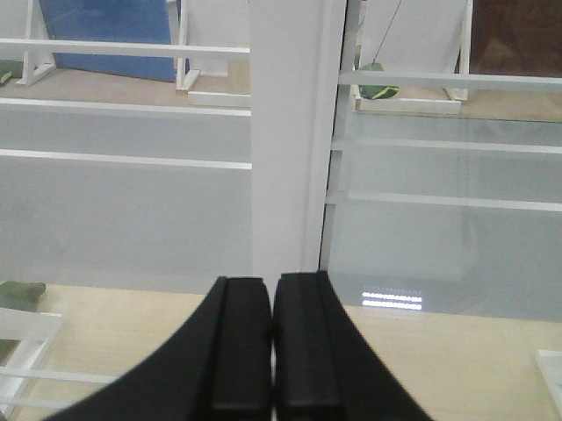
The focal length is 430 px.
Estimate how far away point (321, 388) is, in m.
0.074
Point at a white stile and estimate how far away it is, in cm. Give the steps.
Location: (285, 132)
Opposite edges: (251, 142), (330, 142)
Size in pixels = 330 - 251 = 79 px
Actual size ≈ 7.5 cm
Distance = focal length × actual size / size in pixels = 430 × 7.5 / 79 = 40.8 cm
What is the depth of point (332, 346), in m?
0.085
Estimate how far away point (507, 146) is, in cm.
41.1
